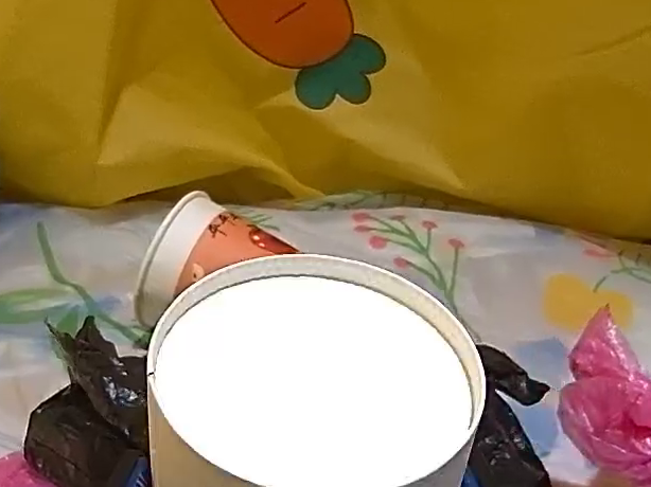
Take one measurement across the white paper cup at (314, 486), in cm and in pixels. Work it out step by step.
Physical size: about 4.8 cm
Edges: (155, 486), (459, 486)
Size in pixels = 459 - 155 = 304 px
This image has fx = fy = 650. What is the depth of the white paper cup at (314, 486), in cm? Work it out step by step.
Depth = focal length * physical size / size in pixels = 650 * 4.8 / 304 = 10.3 cm
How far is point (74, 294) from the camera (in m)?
0.332
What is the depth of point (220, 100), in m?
0.425
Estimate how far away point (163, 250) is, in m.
0.280
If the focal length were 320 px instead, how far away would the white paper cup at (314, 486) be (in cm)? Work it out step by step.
Depth = focal length * physical size / size in pixels = 320 * 4.8 / 304 = 5.1 cm
